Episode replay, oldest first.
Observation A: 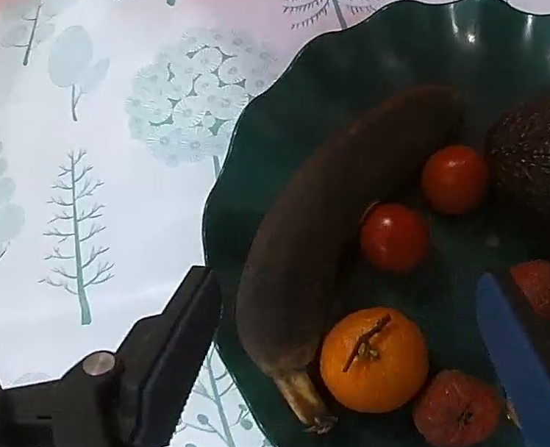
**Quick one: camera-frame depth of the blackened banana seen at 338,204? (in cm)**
16.6cm.

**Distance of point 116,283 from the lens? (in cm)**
21.1cm.

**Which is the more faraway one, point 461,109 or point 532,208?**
Point 461,109.

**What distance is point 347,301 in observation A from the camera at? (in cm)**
18.2cm.

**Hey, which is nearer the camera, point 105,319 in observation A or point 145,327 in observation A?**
Point 145,327 in observation A.

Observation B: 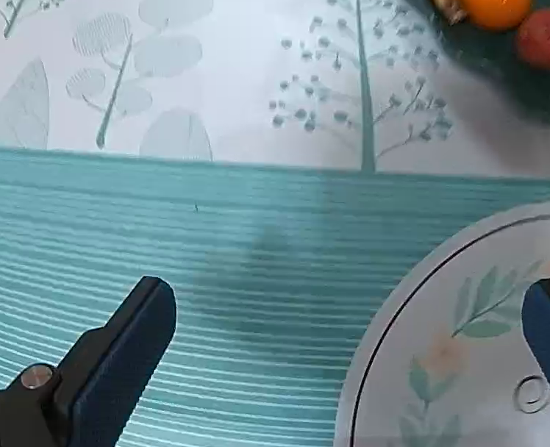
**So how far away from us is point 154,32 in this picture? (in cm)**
22.1cm.

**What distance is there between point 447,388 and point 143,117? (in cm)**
17.9cm.

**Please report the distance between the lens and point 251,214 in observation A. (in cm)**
18.7cm.

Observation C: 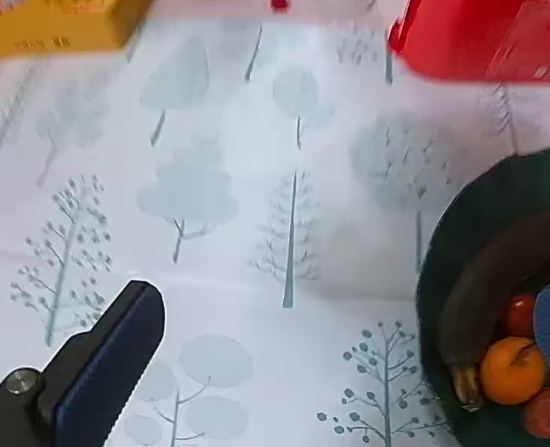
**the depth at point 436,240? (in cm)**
25.5cm.

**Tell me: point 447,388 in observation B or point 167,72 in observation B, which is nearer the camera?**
Point 447,388 in observation B.

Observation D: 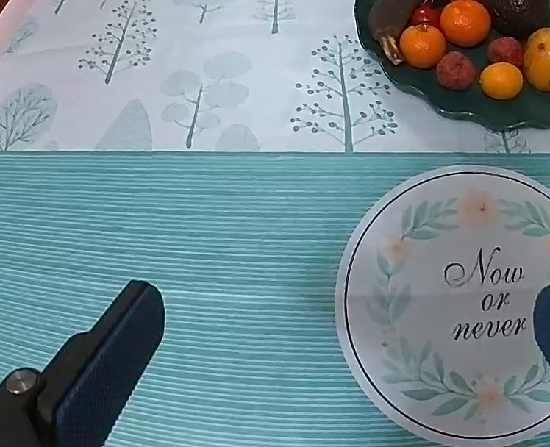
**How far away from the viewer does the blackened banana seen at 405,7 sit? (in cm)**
34.6cm.

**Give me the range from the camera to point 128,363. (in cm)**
9.7cm.

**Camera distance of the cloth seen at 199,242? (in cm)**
31.9cm.

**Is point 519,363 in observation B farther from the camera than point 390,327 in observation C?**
No.

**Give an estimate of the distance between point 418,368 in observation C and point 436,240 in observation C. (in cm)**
7.8cm.

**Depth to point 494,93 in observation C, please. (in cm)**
32.7cm.

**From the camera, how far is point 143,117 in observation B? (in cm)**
20.6cm.

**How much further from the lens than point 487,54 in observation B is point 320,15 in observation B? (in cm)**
3.2cm.

